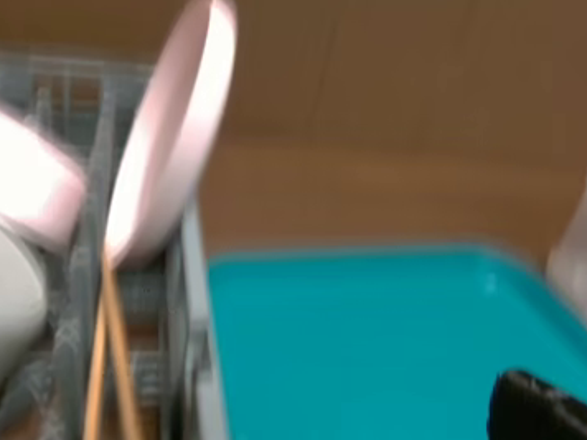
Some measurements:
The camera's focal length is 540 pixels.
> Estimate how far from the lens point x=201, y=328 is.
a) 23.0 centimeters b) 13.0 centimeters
a) 23.0 centimeters
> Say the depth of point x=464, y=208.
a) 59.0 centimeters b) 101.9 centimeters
a) 59.0 centimeters
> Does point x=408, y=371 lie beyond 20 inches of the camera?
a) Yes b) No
b) No
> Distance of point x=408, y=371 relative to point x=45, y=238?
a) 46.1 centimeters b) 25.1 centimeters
b) 25.1 centimeters
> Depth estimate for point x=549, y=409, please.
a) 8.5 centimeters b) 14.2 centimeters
a) 8.5 centimeters
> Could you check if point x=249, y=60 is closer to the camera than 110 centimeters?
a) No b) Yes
b) Yes
